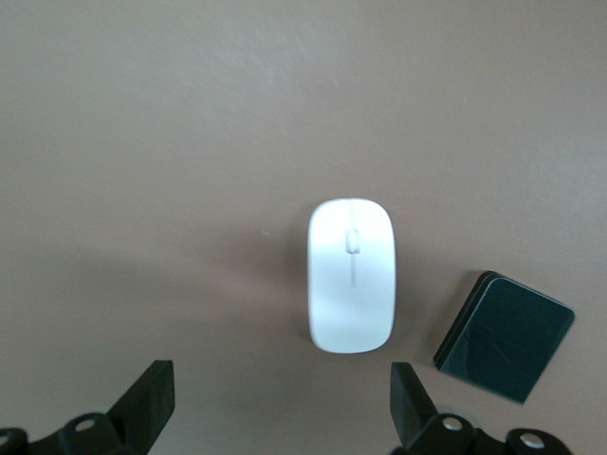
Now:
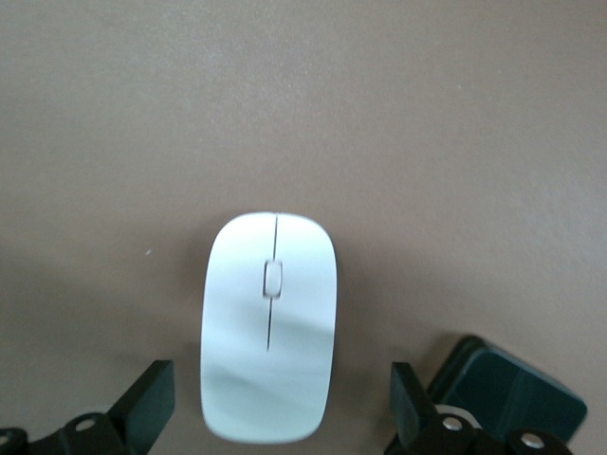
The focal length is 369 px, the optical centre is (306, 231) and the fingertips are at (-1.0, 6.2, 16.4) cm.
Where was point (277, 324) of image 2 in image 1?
[358, 270]
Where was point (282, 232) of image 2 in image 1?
[354, 210]
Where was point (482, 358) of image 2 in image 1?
[496, 283]
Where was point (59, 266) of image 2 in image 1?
[208, 246]
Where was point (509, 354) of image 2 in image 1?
[517, 282]
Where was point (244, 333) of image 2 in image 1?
[337, 278]
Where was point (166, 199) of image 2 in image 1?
[274, 196]
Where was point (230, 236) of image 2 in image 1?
[322, 216]
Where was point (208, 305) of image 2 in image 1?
[311, 262]
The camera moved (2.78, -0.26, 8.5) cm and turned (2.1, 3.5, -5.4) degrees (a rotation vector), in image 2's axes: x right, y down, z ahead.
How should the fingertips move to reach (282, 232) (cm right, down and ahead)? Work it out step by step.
Match in image 1: (354, 210)
Lens distortion: small
Corrected for the turn = (354, 210) rotated by (-2.1, -3.5, 5.4) degrees = (332, 227)
Disparity in x = 332 − 282 = 50 px
Pixels from centre = 332 − 306 = 26 px
Depth = (focal length × move right − pixels from centre × move ahead) ÷ disparity = (369 × 2.78 − 26 × 8.5) ÷ 50 = (1025.82 − 221) ÷ 50 = 804.82 ÷ 50 = 16.1 cm
Right of the camera = (x − centre x) × depth ÷ focal length = (282 − 306) × 16.1 ÷ 369 = -1.0 cm
Down from the camera = (y − centre y) × depth ÷ focal length = (232 − 231) × 16.1 ÷ 369 = 0.0 cm
Offset = (right, down, depth) − fingertips = (-1.0, 0.0, 16.1) − (-1.0, 6.2, 16.4) = (0.0, -6.2, -0.3) cm
Between the fingers? no
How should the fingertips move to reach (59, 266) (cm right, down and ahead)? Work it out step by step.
Match in image 1: (208, 246)
Lens distortion: small
Corrected for the turn = (208, 246) rotated by (-2.1, -3.5, 5.4) degrees = (182, 249)
Disparity in x = 182 − 59 = 123 px
Pixels from centre = 182 − 306 = -124 px
Depth = (focal length × move right − pixels from centre × move ahead) ÷ disparity = (369 × 2.78 − (-124) × 8.5) ÷ 123 = (1025.82 − (-1054)) ÷ 123 = 2079.82 ÷ 123 = 16.9 cm
Right of the camera ≈ -11.5 cm
Down from the camera ≈ 1.6 cm
Offset = (right, down, depth) − fingertips = (-11.5, 1.6, 16.9) − (-1.0, 6.2, 16.4) = (-10.5, -4.6, 0.5) cm
Between the fingers? no
